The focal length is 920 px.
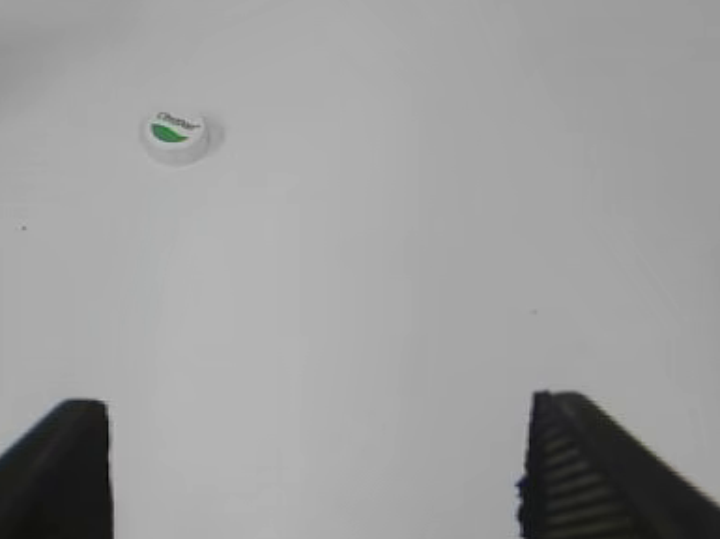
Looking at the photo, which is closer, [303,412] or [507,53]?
[303,412]

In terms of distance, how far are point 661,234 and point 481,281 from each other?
9.6 centimetres

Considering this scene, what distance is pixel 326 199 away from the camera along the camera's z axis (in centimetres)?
47.0

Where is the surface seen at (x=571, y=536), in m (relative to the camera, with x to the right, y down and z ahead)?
(0.024, 0.030, 0.104)

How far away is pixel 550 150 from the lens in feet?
1.622

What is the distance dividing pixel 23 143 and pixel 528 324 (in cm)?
28.1

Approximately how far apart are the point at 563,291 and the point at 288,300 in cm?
13.1

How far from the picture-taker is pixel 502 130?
1.647ft

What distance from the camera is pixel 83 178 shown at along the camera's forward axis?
0.475 metres

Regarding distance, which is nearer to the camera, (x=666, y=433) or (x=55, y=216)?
(x=666, y=433)

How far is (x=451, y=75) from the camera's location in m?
0.527

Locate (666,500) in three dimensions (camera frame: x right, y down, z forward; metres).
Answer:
(0.030, 0.023, 0.091)

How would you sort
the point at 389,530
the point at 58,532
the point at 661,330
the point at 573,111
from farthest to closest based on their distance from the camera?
the point at 573,111 > the point at 661,330 > the point at 389,530 > the point at 58,532

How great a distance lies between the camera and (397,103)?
0.513 meters

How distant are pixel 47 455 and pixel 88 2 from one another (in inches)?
20.13

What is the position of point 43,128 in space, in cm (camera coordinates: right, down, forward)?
(-17.2, -7.7, 49.5)

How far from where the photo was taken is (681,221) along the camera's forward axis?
0.466 meters

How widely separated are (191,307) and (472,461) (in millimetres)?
146

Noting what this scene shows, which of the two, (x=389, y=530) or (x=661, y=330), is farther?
(x=661, y=330)

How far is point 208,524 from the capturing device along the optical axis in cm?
36.6

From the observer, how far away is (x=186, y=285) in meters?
0.435

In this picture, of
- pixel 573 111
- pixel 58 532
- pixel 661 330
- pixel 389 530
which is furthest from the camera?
pixel 573 111

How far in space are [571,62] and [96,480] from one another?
47.5cm
